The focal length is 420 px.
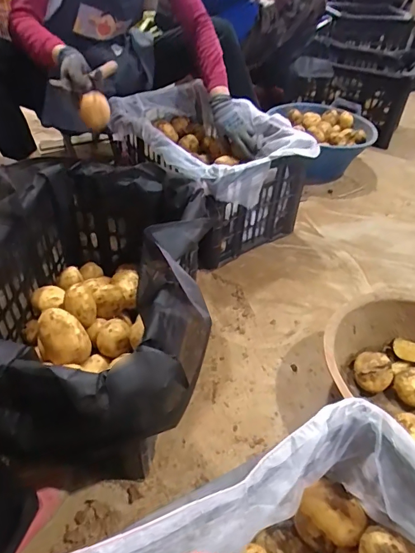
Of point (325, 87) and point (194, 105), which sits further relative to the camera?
point (325, 87)

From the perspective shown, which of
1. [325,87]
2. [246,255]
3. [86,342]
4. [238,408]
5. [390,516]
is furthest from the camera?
[325,87]

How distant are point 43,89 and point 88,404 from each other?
0.881m

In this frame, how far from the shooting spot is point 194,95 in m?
1.333

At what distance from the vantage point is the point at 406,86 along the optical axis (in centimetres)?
159.8

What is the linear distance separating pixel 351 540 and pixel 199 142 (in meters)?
1.134

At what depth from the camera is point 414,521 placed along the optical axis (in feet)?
1.534

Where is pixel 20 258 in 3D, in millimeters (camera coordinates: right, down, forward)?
(-415, -39, 929)

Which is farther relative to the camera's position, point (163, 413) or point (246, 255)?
point (246, 255)

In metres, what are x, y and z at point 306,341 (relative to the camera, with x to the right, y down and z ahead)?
(0.224, 0.147, 0.942)

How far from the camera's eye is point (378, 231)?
1.275 m

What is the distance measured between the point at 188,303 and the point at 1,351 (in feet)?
0.843

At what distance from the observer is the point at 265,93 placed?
1.962m

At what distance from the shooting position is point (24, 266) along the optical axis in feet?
3.102

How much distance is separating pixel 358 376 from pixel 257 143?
702 mm

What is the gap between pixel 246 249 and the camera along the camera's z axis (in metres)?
1.165

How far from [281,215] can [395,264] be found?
1.130ft

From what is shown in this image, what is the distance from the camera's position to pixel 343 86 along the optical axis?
5.507ft

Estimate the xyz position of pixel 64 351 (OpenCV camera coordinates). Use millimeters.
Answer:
(-245, 128, 714)

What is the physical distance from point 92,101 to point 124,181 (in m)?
0.164

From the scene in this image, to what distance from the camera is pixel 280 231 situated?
122.0 cm

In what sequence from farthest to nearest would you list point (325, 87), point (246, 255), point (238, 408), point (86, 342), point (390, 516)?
point (325, 87)
point (246, 255)
point (238, 408)
point (86, 342)
point (390, 516)

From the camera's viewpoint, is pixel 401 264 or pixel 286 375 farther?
pixel 401 264
